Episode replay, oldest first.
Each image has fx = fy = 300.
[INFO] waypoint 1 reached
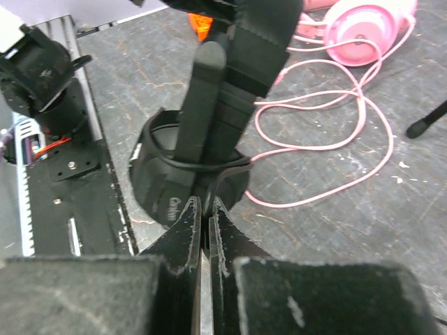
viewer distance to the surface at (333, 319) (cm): 3.0
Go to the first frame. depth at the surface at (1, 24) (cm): 31.6
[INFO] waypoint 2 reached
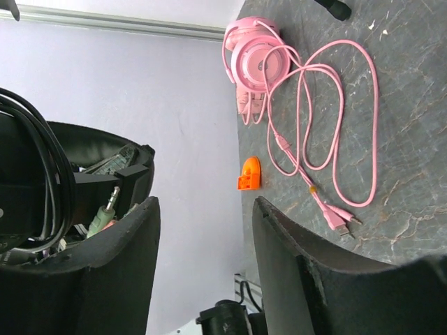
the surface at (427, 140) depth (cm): 28.1
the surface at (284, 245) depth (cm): 8.7
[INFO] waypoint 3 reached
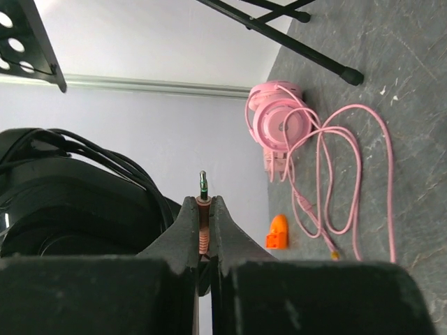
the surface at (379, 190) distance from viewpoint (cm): 34.6
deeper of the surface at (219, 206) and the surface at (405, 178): surface at (405, 178)
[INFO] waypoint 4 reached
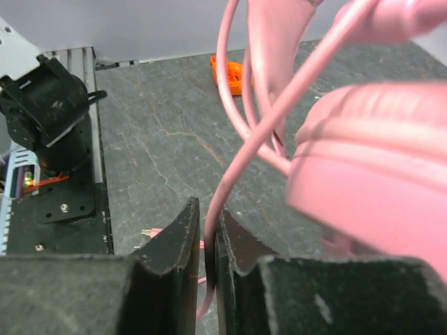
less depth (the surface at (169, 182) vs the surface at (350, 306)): surface at (350, 306)
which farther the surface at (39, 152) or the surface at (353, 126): surface at (39, 152)
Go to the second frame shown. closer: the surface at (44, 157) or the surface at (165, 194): surface at (44, 157)
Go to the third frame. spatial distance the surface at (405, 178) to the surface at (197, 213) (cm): 26.9
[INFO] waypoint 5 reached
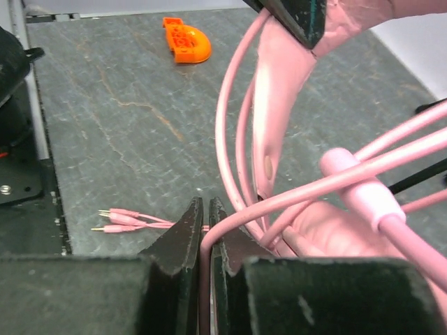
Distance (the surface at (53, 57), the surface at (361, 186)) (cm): 50.1
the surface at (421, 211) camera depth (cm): 45.6
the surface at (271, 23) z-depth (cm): 15.9
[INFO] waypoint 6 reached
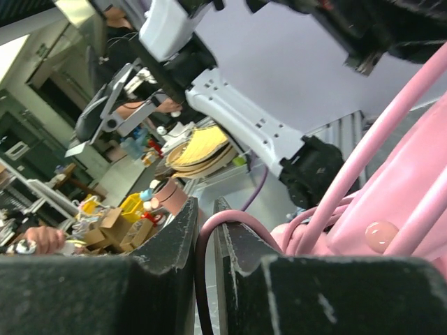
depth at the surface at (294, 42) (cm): 64.6
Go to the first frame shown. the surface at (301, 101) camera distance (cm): 46.3
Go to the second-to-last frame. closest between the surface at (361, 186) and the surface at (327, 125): surface at (361, 186)
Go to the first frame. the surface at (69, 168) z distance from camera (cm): 41.0
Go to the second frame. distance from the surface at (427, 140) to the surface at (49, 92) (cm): 84.6
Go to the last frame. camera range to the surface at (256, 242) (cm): 9.0
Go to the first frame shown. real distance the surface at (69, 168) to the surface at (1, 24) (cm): 18.6
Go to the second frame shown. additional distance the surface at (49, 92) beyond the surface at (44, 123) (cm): 64.9
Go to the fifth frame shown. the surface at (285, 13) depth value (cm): 15.5
